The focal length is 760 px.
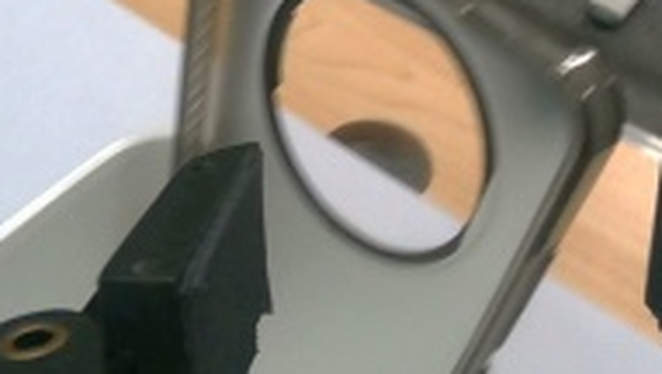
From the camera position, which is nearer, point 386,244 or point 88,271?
point 386,244

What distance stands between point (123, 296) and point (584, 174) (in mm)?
64

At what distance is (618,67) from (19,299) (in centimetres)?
127.2

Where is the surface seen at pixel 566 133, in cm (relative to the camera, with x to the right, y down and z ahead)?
(3.3, -0.7, 10.1)

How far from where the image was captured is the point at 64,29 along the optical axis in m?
0.334

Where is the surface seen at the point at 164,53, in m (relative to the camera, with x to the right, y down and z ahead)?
(-0.070, -0.057, 0.328)

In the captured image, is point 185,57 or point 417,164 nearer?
point 185,57

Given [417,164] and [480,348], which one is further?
[417,164]

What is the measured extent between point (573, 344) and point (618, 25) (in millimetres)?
1223

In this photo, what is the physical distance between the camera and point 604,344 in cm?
24.9

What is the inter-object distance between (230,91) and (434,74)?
8.52 inches

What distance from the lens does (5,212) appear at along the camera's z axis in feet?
0.906

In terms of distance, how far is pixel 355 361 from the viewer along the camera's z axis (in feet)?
0.533

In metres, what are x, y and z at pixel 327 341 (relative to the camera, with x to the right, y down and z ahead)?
(0.000, 0.034, 0.167)

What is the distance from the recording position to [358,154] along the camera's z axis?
12.72 inches

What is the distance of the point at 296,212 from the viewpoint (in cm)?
15.7

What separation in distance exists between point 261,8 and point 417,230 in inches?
6.07

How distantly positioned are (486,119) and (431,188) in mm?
204

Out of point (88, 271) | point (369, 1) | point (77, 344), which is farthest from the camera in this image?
point (369, 1)

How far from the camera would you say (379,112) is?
33.9 cm

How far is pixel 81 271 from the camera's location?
0.601ft

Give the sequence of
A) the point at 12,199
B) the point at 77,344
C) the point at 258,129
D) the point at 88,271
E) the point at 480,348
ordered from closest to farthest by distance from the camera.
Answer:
1. the point at 77,344
2. the point at 480,348
3. the point at 258,129
4. the point at 88,271
5. the point at 12,199

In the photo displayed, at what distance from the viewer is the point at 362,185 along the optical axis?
289 millimetres
